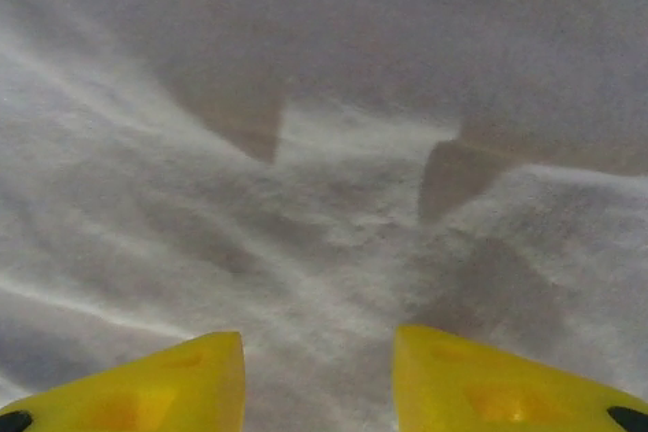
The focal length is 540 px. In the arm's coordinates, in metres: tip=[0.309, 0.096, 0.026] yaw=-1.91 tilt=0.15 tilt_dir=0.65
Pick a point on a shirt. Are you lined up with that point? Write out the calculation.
Shirt: at (284, 69)
Going straight down, the gripper lands at: (327, 303)
Error right in the picture ~ -0.007 m
Error up in the picture ~ 0.047 m
Picture right, in the arm's axes = (cos(yaw), sin(yaw)) = (cos(-1.91), sin(-1.91)) = (-0.333, -0.943)
Picture up, in the arm's axes = (-sin(yaw), cos(yaw)) = (0.943, -0.333)
Move = error right * picture right + error up * picture up = -0.007 * (-0.333, -0.943) + 0.047 * (0.943, -0.333) = (0.047, -0.009) m
New position = tip + move = (0.309, 0.096) + (0.047, -0.009) = (0.356, 0.087) m
Length of the move = sqrt(0.047**2 + (-0.009)**2) = 0.048 m
Lined up (within 0.02 m)? 0.048 >= 0.02, so no
